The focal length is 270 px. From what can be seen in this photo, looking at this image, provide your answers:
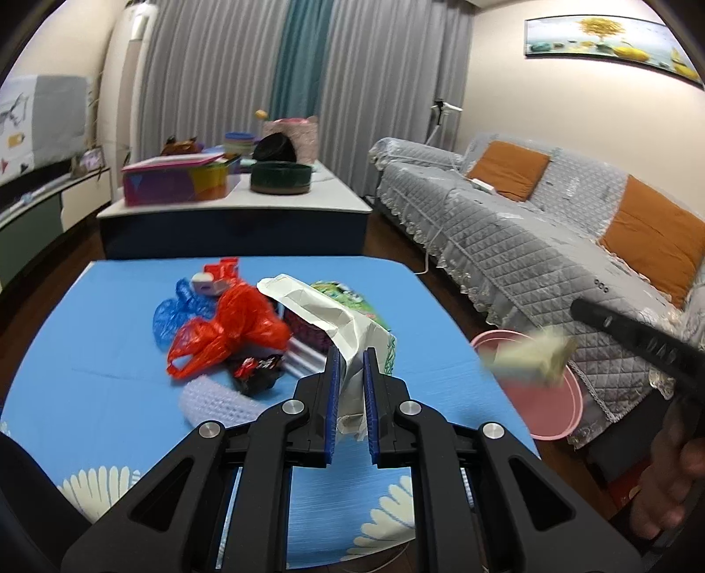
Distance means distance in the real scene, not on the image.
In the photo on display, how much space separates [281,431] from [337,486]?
0.173m

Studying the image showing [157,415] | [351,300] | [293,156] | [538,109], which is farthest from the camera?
[538,109]

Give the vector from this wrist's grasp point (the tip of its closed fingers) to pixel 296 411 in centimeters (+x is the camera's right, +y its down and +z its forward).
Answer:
(-1.7, 0.3, -5.5)

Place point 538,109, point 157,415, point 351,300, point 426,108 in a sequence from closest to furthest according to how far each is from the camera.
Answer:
point 157,415
point 351,300
point 538,109
point 426,108

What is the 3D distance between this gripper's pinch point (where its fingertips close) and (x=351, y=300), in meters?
0.268

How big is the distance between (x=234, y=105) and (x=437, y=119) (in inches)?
69.00

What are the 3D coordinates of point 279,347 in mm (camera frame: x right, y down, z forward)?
(-76, 63, 271)

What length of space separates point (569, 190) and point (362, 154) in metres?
1.709

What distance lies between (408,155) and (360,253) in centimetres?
151.8

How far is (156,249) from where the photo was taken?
0.436m

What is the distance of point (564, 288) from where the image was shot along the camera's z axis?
566 mm

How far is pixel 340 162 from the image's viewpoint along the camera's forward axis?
7.194 ft

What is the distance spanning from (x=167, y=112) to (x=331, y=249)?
2246mm

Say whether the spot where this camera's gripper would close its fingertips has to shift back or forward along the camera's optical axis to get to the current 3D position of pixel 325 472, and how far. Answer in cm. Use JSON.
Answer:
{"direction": "forward", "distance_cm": 6.3}

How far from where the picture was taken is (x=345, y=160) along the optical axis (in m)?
2.191

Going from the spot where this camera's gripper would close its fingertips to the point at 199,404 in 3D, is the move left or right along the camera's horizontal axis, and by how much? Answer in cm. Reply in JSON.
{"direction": "left", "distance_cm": 13.0}

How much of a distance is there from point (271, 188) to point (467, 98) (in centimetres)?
246.4

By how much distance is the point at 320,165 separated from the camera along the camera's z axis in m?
1.072

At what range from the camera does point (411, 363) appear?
0.325 metres

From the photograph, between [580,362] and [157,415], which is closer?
[157,415]

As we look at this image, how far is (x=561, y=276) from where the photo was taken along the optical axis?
1.896 ft

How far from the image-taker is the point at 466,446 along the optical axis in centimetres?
6.6

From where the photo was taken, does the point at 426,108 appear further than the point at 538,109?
Yes

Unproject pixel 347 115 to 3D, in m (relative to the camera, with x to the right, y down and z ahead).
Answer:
(-0.043, -1.450, 1.970)

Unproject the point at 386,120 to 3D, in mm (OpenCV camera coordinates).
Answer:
(294, -1470, 2070)

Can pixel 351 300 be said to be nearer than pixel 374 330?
No

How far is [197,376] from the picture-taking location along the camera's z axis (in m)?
0.253
